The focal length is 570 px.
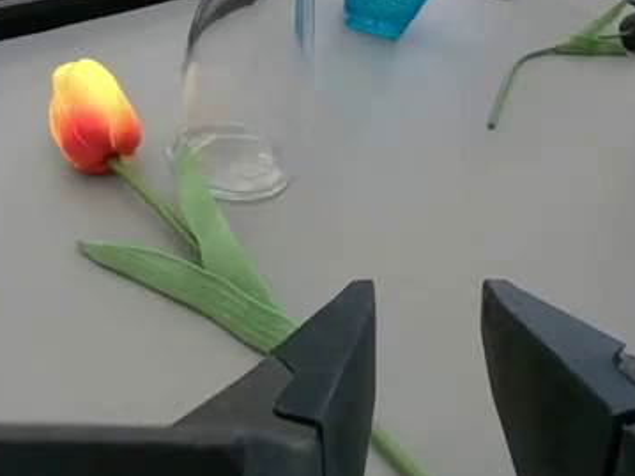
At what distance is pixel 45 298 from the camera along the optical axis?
202mm

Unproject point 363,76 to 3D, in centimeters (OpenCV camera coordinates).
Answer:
(3.0, -10.3, 36.2)

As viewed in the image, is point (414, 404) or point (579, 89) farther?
point (579, 89)

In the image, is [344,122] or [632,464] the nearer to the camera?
[632,464]

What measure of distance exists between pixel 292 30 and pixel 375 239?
97mm

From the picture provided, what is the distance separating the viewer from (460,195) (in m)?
0.298

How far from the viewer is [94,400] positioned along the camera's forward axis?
181mm

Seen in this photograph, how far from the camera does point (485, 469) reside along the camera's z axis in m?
0.193

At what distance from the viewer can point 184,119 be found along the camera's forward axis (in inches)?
10.15

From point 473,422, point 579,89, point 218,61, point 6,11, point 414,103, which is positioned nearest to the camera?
point 473,422

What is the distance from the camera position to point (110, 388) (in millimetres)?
185

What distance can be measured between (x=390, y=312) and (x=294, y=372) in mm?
165

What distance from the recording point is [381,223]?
0.884ft

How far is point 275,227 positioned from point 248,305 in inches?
1.97

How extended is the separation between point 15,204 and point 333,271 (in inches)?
4.92

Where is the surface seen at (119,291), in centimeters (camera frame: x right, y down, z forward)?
(-6.9, 1.8, 21.1)

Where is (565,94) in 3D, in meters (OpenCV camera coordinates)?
(0.190, -0.110, 0.418)

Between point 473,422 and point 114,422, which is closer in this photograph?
point 114,422

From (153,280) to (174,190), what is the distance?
0.054m

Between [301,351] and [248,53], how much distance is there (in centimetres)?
17.6

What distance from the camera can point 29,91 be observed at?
27.7 centimetres

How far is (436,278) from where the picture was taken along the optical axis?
0.251 metres

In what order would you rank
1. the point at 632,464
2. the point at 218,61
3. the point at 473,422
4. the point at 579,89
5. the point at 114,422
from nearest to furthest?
the point at 632,464 → the point at 114,422 → the point at 473,422 → the point at 218,61 → the point at 579,89
